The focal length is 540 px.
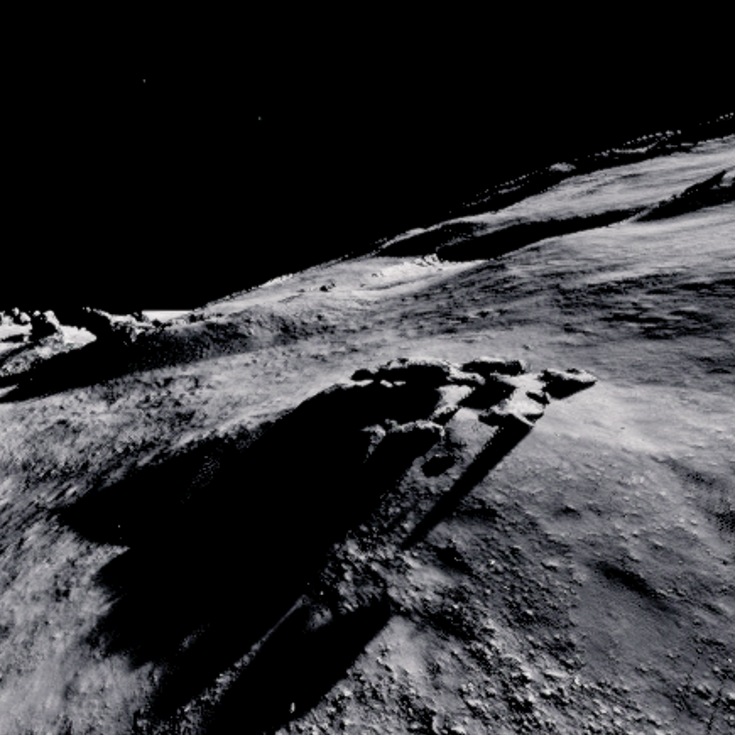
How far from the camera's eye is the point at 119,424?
27201mm

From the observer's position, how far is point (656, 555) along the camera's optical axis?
25.3 ft

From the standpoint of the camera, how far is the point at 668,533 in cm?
796

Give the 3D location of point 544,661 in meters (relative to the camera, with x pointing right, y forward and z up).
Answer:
(2.15, 6.83, -3.48)

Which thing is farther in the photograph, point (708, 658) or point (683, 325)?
point (683, 325)

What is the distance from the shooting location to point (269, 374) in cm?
2718

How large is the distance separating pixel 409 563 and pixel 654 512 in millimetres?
3800

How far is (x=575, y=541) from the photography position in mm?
8267

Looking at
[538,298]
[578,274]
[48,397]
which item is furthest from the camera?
[48,397]

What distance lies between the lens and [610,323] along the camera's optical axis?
1651 centimetres

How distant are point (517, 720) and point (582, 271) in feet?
70.5

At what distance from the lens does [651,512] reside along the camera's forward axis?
835 centimetres

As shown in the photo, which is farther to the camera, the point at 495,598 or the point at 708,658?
the point at 495,598

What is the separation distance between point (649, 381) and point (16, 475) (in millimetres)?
23488

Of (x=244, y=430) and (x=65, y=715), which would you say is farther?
(x=244, y=430)

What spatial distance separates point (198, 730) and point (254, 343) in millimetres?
31045

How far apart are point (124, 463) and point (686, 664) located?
56.2 feet

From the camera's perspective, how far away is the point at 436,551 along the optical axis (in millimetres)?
8810

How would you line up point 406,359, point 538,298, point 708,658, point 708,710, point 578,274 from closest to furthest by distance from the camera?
point 708,710
point 708,658
point 406,359
point 538,298
point 578,274

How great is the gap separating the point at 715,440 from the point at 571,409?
9.30 ft

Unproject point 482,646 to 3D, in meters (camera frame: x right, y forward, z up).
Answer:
(1.46, 7.14, -3.45)

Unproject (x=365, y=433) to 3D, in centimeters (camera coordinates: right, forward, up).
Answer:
(-1, 1120, -128)

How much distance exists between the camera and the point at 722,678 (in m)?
6.17
